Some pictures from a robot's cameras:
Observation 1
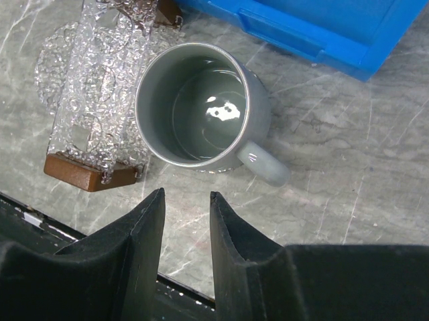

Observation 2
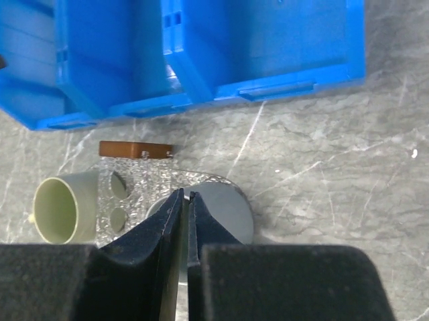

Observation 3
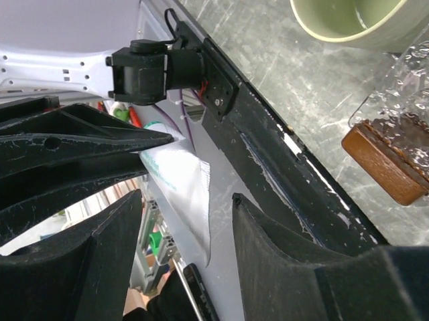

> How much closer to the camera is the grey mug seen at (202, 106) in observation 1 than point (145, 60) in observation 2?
0.117 m
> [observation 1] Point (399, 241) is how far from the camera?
0.259 m
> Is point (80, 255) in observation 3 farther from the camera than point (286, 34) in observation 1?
Nope
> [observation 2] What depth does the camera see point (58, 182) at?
0.386 m
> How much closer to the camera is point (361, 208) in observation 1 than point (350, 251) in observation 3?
0.052 m
